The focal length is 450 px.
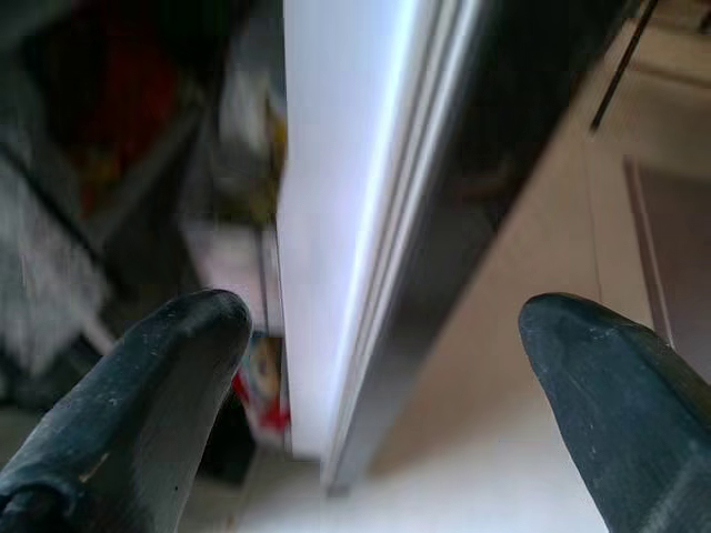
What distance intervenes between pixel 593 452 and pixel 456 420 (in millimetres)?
808

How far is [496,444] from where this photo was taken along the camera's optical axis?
814 mm

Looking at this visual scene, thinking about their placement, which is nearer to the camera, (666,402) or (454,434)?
(666,402)

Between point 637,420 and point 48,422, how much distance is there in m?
0.082

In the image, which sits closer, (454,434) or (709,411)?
(709,411)

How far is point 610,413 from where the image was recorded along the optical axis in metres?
0.071

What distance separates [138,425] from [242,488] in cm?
84.8

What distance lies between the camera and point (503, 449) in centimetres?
81.2

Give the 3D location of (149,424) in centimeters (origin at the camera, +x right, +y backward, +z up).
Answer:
(-2.8, -6.1, -2.2)

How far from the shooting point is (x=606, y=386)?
0.072m

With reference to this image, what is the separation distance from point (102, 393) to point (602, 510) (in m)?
0.080

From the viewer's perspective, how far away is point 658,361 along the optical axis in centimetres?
6.6

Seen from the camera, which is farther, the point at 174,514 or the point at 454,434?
the point at 454,434

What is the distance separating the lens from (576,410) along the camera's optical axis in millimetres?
80

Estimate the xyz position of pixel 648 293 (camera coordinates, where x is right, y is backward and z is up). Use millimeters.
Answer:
(642, -980, -66)

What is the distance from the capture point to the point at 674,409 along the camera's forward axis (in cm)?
6.1

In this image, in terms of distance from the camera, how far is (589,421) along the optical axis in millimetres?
77

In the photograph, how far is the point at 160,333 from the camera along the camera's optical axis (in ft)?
0.234

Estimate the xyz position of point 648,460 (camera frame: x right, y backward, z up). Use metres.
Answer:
(0.042, -0.065, -0.029)
